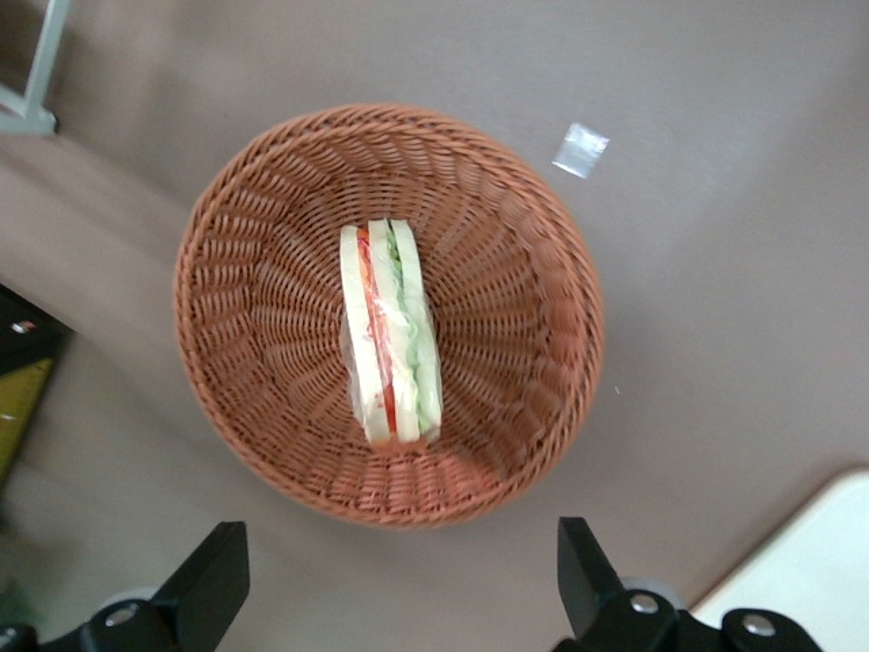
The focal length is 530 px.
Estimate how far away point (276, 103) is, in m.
0.374
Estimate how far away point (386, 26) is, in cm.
35.1
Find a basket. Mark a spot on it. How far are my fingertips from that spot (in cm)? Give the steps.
Where the fingertips would meet: at (399, 502), depth: about 16.3 cm
Basket: at (545, 270), depth: about 36.0 cm
Forward = object depth - fingertip depth = 36.0 - 16.3 = 19.7 cm
Right of the fingertips: about 8.5 cm
Down from the fingertips: about -9.5 cm
Distance = sqrt(forward^2 + right^2 + down^2) = sqrt(19.7^2 + 8.5^2 + (-9.5)^2) = 23.5 cm
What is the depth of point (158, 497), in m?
0.486
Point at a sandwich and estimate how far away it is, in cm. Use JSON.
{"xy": [391, 333], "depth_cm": 31.6}
